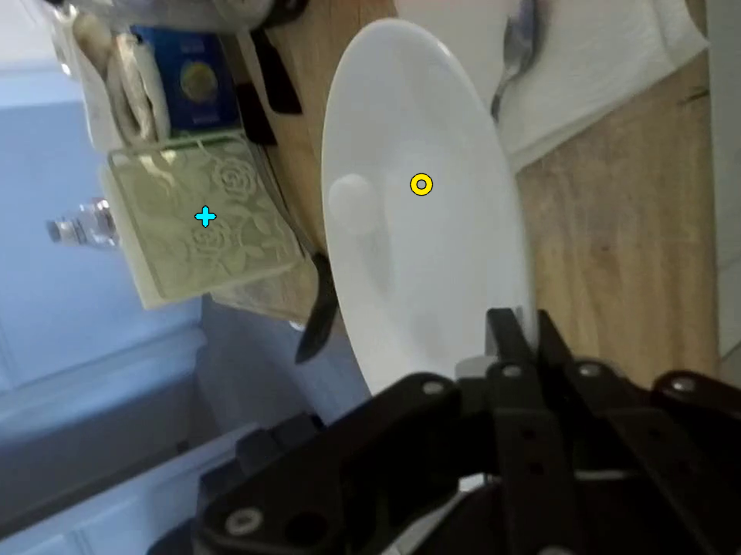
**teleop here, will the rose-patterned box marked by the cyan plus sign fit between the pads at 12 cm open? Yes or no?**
no

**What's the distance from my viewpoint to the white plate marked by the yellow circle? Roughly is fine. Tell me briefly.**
Around 21 cm.

